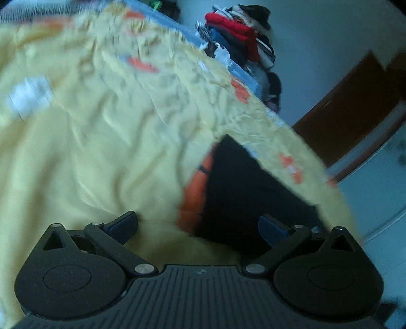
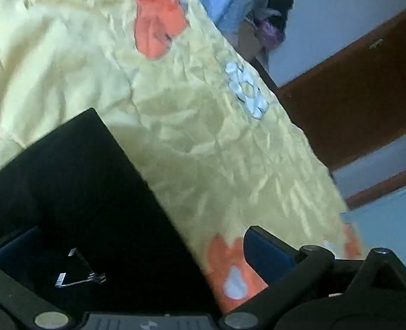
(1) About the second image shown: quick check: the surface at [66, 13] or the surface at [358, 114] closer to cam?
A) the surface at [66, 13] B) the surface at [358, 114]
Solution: A)
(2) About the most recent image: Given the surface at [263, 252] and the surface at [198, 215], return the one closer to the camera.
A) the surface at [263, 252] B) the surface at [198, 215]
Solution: A)
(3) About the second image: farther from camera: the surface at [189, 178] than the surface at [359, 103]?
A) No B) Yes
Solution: A)
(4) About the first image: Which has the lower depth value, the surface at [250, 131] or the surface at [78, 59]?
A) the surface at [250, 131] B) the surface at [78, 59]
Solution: B)
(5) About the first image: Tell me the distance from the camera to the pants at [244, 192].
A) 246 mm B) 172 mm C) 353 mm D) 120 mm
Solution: A)
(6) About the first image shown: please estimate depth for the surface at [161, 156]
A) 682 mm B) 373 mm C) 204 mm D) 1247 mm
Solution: C)
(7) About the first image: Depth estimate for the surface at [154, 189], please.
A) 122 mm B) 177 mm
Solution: B)
